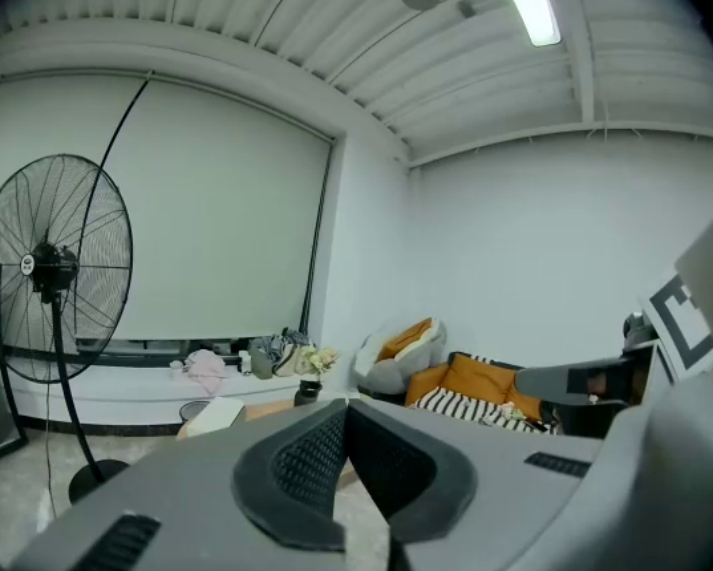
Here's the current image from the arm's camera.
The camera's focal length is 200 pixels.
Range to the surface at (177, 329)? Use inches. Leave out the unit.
38.8
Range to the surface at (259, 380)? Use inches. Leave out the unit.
45.9
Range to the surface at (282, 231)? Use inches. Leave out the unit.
59.2
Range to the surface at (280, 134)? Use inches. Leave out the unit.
55.4
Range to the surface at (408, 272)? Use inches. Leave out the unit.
84.0
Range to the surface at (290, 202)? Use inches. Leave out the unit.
60.3
